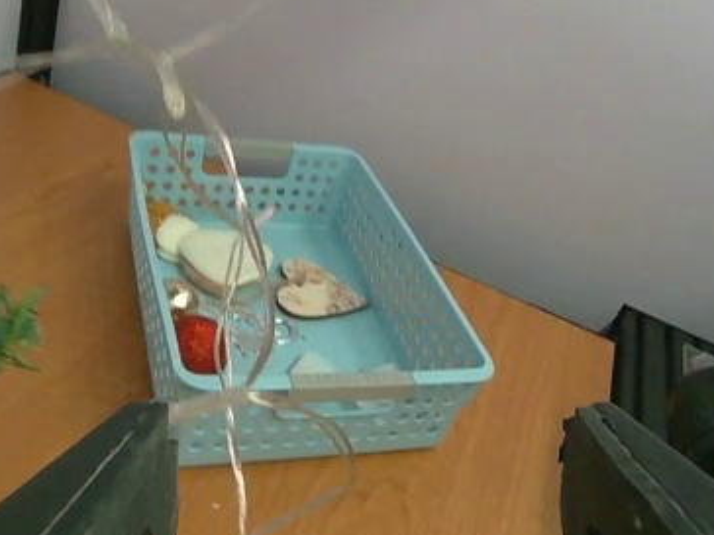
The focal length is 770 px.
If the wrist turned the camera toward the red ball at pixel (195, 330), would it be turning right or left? Left.
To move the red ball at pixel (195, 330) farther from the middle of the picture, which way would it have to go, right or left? Left.
